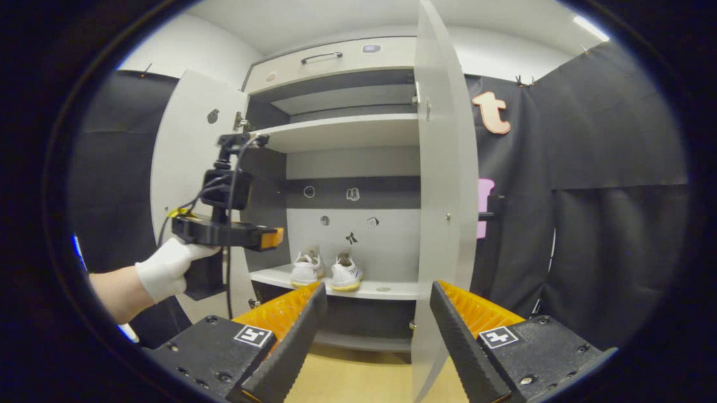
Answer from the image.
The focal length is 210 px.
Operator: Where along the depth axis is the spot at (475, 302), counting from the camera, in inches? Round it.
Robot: 4 in
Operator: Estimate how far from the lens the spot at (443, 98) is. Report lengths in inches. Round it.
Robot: 7 in
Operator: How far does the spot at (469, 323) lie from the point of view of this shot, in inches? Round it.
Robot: 3 in
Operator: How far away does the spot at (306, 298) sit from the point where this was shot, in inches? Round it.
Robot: 5 in
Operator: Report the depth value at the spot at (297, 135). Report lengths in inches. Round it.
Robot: 21 in
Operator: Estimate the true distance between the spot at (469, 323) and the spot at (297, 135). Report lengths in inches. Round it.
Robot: 23 in
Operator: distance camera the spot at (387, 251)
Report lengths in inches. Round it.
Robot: 27 in
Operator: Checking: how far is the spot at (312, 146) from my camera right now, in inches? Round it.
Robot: 27 in
